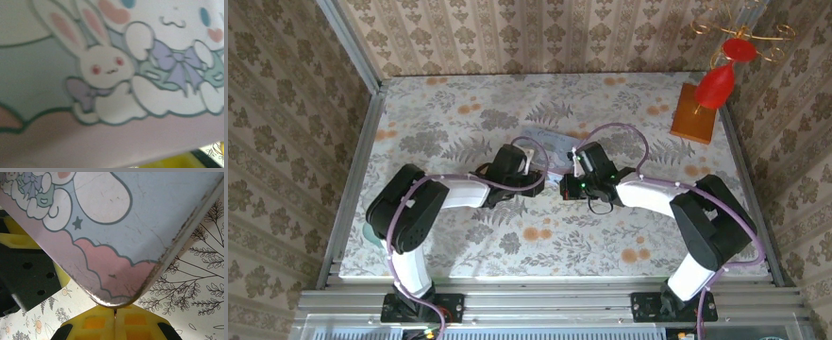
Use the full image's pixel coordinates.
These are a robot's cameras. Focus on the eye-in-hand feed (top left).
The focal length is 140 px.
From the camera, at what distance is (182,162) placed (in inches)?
2.35

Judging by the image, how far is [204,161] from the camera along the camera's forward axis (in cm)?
5.4

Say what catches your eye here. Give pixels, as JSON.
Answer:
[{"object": "tin", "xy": [105, 70]}]
